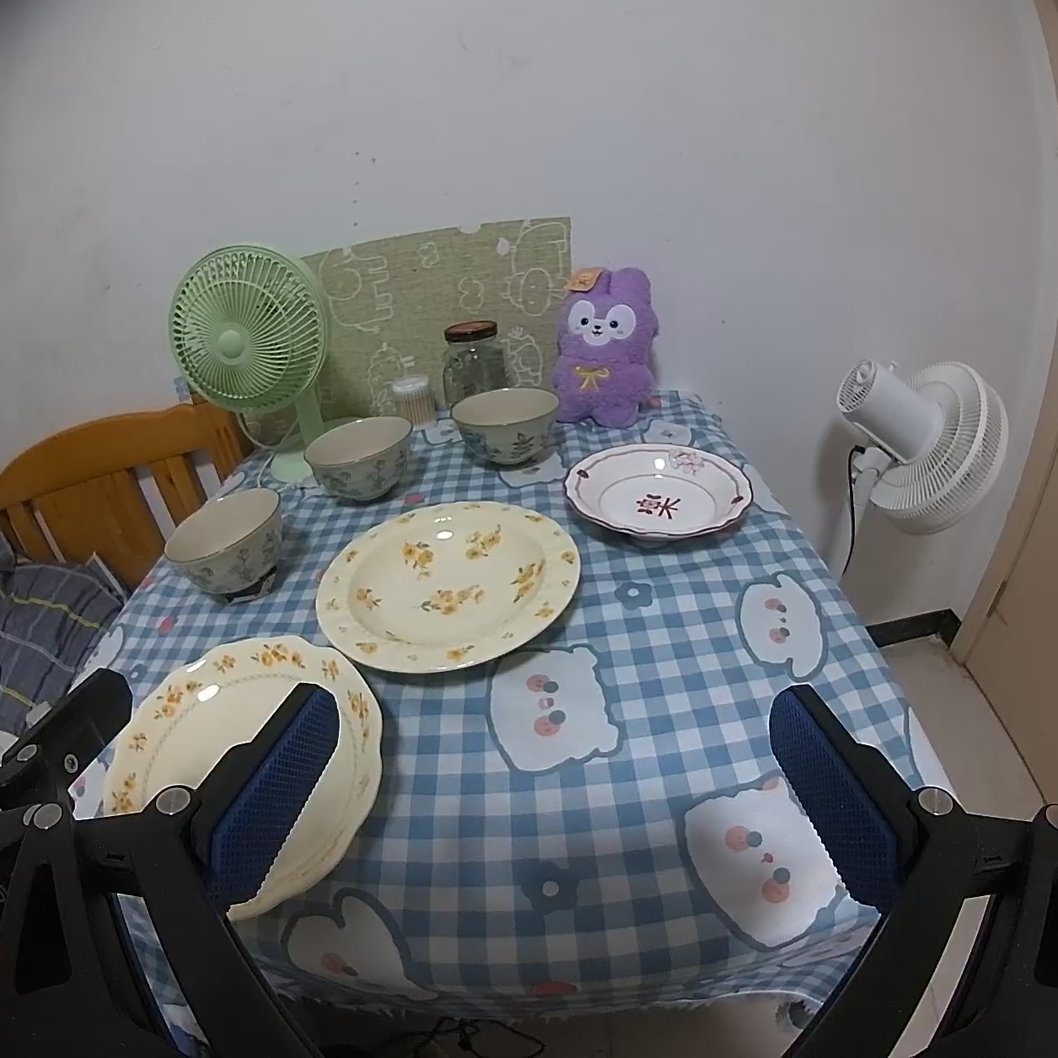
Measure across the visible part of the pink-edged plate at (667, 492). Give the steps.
Real size ≈ 17.6 cm
Opposite edges: (566, 491), (751, 491)
Size in pixels = 751 - 566 = 185 px
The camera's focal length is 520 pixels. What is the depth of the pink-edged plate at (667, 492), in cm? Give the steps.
Distance from the camera = focal length × real size / size in pixels = 520 × 17.6 / 185 = 49.5 cm
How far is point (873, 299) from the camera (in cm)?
69.1
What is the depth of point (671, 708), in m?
0.313
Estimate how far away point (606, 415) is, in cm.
66.8
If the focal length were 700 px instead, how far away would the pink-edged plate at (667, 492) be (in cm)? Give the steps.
Distance from the camera = focal length × real size / size in pixels = 700 × 17.6 / 185 = 66.6 cm
